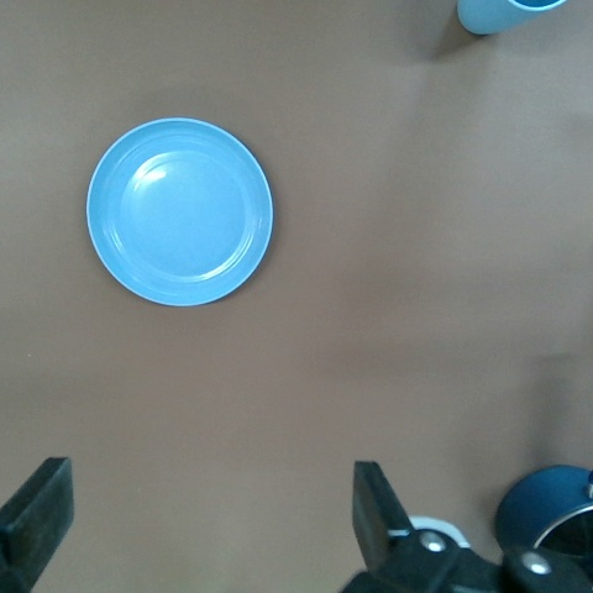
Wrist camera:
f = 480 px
### Work out how much the end effector should move sideways and vertically to point at the blue plate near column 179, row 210. A rough figure will do.
Go 6cm to the left and 11cm up.

### Given the gripper's current pointing direction, how far ahead of the fingertips is the blue plate? A rough figure will do.
Around 38cm forward.

